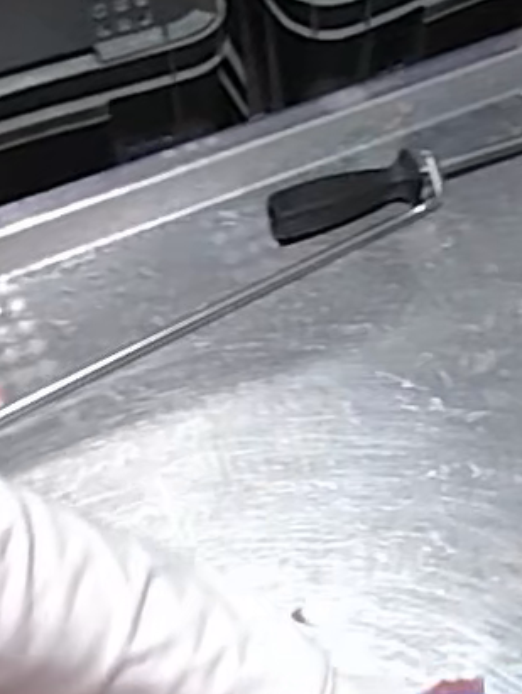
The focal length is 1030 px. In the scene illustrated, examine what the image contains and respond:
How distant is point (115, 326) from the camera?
756 millimetres

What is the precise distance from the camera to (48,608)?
0.411 m

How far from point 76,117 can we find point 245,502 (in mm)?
369

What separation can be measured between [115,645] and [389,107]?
547 mm

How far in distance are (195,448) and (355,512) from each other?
11.7 centimetres

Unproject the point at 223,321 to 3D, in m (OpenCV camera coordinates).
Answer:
(-0.027, -0.019, 0.754)

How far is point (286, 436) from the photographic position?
709mm

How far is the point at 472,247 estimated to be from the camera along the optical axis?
30.78 inches

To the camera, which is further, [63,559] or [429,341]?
[429,341]

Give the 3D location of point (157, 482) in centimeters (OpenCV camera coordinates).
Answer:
(-6.8, 8.9, 69.0)

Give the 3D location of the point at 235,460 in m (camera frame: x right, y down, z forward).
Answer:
(-0.017, 0.076, 0.700)

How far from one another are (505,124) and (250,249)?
0.244 m

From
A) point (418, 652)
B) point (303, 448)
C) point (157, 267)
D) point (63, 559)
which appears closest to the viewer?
point (63, 559)

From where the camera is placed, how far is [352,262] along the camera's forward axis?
2.541ft

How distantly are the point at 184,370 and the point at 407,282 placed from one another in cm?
17.9

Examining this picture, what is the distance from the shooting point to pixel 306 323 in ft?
2.466

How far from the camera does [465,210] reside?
0.795 metres

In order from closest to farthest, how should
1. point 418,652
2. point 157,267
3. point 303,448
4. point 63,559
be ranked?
point 63,559, point 418,652, point 303,448, point 157,267

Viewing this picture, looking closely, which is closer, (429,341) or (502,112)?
(429,341)

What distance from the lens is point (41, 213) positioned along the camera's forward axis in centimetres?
78.0

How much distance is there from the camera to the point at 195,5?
0.831 meters

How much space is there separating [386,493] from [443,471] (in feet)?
0.138

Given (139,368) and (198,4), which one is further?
(198,4)
